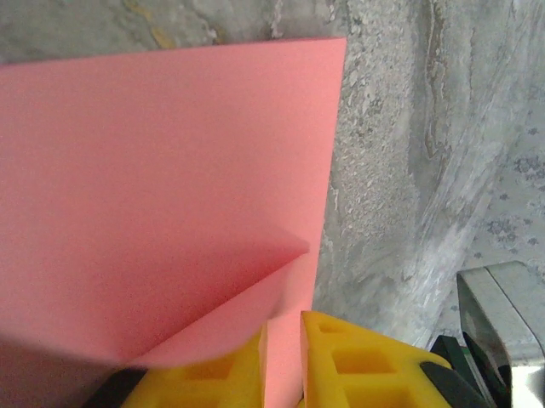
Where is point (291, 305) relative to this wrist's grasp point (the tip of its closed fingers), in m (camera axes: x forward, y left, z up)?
(0.014, -0.003, 0.003)

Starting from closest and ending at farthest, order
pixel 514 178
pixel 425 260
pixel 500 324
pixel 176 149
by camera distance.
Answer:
1. pixel 176 149
2. pixel 500 324
3. pixel 425 260
4. pixel 514 178

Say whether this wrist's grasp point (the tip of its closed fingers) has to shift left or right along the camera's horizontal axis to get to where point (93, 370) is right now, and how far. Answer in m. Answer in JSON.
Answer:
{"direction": "left", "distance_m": 0.033}

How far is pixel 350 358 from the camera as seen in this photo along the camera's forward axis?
0.07 m

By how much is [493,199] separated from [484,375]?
21.40 inches

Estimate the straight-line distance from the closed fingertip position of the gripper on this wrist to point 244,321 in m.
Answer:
0.02

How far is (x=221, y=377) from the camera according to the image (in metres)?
0.06

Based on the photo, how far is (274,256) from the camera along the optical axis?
0.09 metres

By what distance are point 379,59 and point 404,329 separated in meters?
0.30

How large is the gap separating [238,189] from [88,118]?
0.03 meters

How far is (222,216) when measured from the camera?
6.8cm

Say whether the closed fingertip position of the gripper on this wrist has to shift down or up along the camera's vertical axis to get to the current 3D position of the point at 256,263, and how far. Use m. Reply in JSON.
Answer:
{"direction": "up", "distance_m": 0.020}

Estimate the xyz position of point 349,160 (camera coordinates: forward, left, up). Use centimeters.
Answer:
(10.6, -2.3, 1.4)

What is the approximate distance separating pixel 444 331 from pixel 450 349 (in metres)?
0.56

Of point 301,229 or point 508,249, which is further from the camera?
point 508,249

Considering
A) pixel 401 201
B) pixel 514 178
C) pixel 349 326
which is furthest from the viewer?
pixel 514 178

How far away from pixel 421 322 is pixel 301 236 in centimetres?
39.2

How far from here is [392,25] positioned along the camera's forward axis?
0.10m

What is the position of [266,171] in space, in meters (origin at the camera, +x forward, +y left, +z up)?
(0.073, 0.002, 0.007)

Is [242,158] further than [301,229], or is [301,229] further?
[301,229]

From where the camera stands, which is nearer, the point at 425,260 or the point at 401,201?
the point at 401,201

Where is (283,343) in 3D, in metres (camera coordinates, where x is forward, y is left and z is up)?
(0.114, -0.002, -0.048)

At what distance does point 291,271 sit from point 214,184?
0.05 metres

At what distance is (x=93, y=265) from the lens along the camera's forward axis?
0.05 meters

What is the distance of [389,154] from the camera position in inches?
5.12

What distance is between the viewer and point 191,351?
6.8 cm

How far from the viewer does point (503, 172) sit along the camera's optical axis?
1.897ft
